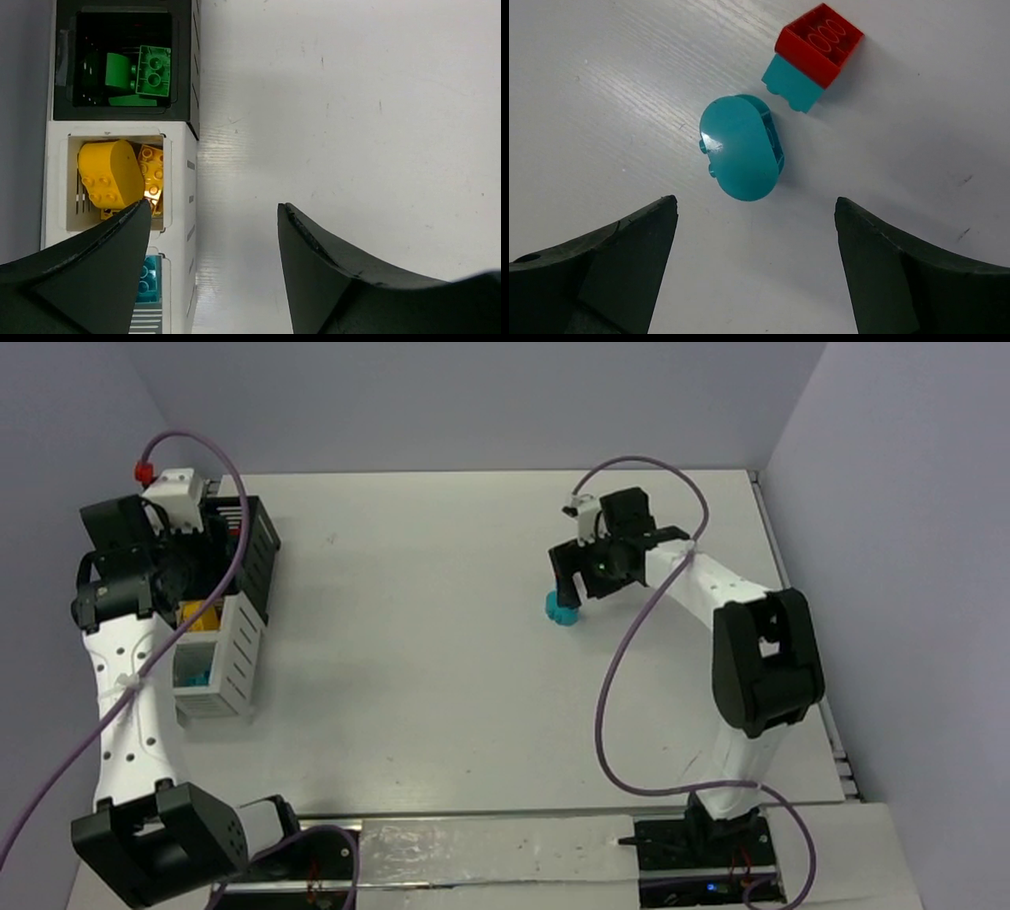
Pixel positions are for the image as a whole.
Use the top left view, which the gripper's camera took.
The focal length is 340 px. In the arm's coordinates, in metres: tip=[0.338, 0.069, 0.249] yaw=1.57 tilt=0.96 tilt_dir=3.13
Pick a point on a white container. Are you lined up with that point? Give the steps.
White container: pixel (177, 216)
Going straight down, the gripper lands at: (218, 199)
Gap right in the image ~ -0.030 m
Gap up in the image ~ -0.012 m
Image right, in the arm's axes = (cos(yaw), sin(yaw)) = (cos(1.57), sin(1.57)) = (0.001, 1.000)
Image up, in the arm's axes = (-sin(yaw), cos(yaw)) = (-1.000, 0.001)
Move = gap right * image right + gap up * image up = -0.030 * (0.001, 1.000) + (-0.012) * (-1.000, 0.001) = (0.012, -0.030) m
New position = tip + move = (0.338, 0.069) + (0.012, -0.030) = (0.350, 0.039) m
Length of the move = sqrt(0.012**2 + (-0.030)**2) = 0.032 m
Lined up (within 0.02 m)? 0.032 >= 0.02, so no
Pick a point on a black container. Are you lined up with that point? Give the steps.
Black container: pixel (183, 46)
Going straight down, the gripper lands at: (218, 199)
Gap right in the image ~ -0.028 m
Gap up in the image ~ 0.122 m
Image right, in the arm's axes = (cos(yaw), sin(yaw)) = (cos(1.57), sin(1.57)) = (0.001, 1.000)
Image up, in the arm's axes = (-sin(yaw), cos(yaw)) = (-1.000, 0.001)
Move = gap right * image right + gap up * image up = -0.028 * (0.001, 1.000) + 0.122 * (-1.000, 0.001) = (-0.122, -0.028) m
New position = tip + move = (0.338, 0.069) + (-0.122, -0.028) = (0.216, 0.041) m
Length of the move = sqrt((-0.122)**2 + (-0.028)**2) = 0.125 m
Lined up (within 0.02 m)? 0.125 >= 0.02, so no
